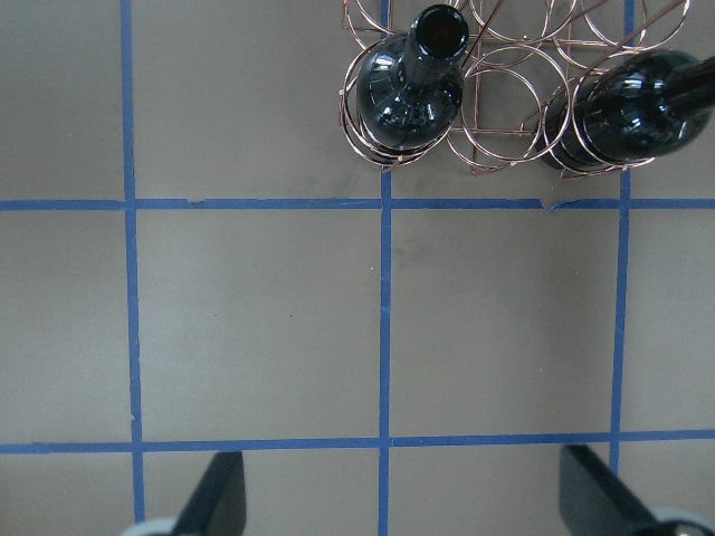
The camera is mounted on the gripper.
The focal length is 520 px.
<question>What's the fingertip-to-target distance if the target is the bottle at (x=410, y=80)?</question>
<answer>21.2 cm</answer>
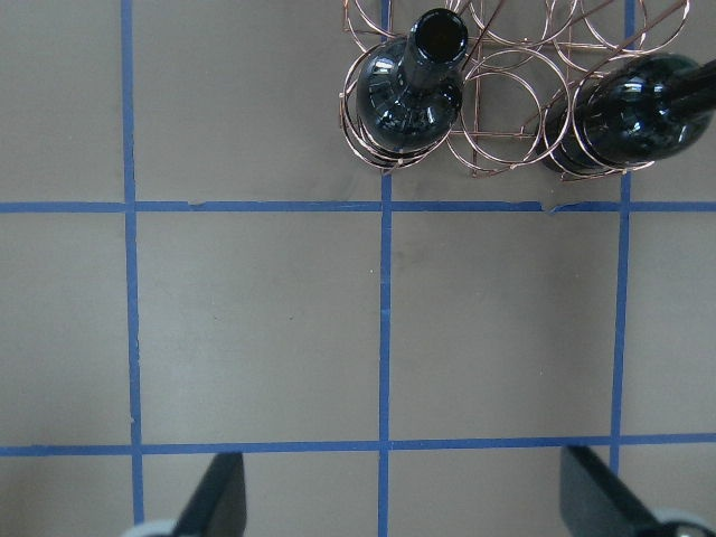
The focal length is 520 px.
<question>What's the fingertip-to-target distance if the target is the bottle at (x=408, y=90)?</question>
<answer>22.1 cm</answer>
